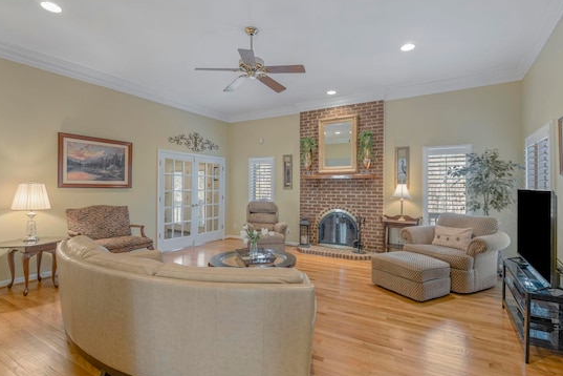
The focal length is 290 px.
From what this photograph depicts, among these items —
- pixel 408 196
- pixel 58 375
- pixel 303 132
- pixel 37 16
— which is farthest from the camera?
pixel 303 132

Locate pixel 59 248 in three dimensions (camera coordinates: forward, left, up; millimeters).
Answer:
(2502, 1861, -508)

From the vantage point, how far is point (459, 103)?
4.91 m

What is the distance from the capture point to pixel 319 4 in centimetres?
294

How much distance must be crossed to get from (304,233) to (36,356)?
4.69 metres

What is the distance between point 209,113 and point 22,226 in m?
4.11

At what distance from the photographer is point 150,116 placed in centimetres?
573

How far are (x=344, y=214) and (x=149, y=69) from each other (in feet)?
14.2

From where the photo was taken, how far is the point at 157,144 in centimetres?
585

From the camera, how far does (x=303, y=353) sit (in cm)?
157

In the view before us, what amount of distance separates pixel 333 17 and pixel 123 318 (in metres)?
3.31

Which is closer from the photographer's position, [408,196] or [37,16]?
[37,16]

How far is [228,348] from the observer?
1.60m

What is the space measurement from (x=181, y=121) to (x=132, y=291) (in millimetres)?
5180

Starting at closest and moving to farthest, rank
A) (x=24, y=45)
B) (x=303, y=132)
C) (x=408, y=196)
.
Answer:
(x=24, y=45), (x=408, y=196), (x=303, y=132)

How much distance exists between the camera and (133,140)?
5.45 metres

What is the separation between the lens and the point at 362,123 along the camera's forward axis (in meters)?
5.78

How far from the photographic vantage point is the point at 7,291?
3739 mm

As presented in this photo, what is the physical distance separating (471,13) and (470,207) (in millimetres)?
2909

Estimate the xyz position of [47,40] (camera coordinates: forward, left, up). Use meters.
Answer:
(3.77, 2.91, 1.84)

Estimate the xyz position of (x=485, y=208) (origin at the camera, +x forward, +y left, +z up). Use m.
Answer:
(4.25, -3.03, -0.31)

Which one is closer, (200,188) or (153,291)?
(153,291)

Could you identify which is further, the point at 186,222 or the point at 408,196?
the point at 186,222
